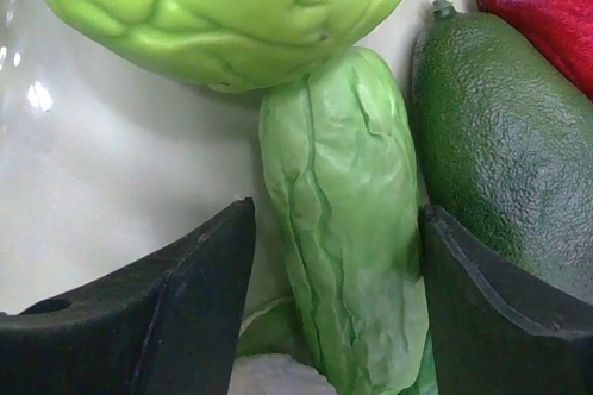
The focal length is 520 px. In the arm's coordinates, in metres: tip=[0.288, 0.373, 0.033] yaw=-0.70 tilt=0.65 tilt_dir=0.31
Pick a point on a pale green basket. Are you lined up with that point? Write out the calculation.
Pale green basket: pixel (35, 160)
Where the gripper would land if lowered straight down: (334, 213)
Offset right in the image ≈ -0.076 m
Offset up in the image ≈ 0.021 m
Image right, in the arm's axes = (cos(yaw), sin(yaw)) = (cos(-0.70), sin(-0.70)) = (0.765, -0.644)
Image up, in the arm's axes = (-sin(yaw), cos(yaw)) = (0.644, 0.765)
Move = offset right × image right + offset up × image up = -0.076 × (0.765, -0.644) + 0.021 × (0.644, 0.765) = (-0.045, 0.065) m
New position = tip + move = (0.288, 0.373) + (-0.045, 0.065) = (0.243, 0.438) m
Distance to move = √((-0.045)² + 0.065²) = 0.079 m
Lined up (within 0.02 m)? 0.079 ≥ 0.02, so no
